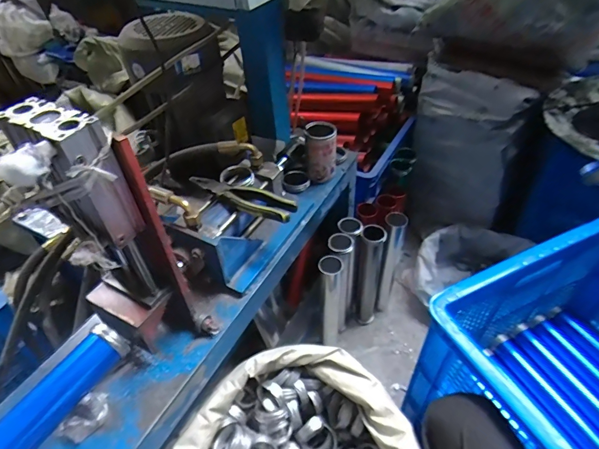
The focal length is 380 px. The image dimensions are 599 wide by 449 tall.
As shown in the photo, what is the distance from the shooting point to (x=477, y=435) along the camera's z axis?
1.578ft

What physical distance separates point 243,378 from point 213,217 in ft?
0.85

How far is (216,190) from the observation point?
637mm

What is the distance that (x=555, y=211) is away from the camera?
101.3 cm

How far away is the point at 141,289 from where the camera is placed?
48.4 cm

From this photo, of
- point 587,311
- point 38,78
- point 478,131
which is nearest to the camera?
point 587,311

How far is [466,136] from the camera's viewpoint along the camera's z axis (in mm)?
1002

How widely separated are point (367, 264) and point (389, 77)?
0.54 meters

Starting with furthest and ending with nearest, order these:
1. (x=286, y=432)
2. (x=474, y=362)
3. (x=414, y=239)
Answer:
(x=414, y=239) → (x=286, y=432) → (x=474, y=362)

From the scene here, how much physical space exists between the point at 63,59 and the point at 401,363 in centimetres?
170.2

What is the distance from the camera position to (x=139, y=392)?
1.635ft

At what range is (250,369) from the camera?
59.6 centimetres

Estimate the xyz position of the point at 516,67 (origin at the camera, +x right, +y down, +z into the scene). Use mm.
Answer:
(461, -333, 806)

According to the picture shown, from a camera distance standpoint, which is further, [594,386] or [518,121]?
[518,121]

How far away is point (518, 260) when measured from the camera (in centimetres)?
63.3

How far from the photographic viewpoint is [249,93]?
77.5 cm

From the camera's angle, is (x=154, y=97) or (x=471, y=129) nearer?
(x=154, y=97)

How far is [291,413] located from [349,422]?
95 mm

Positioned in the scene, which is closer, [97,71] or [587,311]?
[587,311]

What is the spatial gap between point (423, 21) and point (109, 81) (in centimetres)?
96.2

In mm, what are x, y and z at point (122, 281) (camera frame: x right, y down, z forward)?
(-231, 75, 497)

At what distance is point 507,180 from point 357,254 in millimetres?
492

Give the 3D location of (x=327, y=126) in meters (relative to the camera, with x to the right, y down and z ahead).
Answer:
(0.056, -0.196, 0.756)
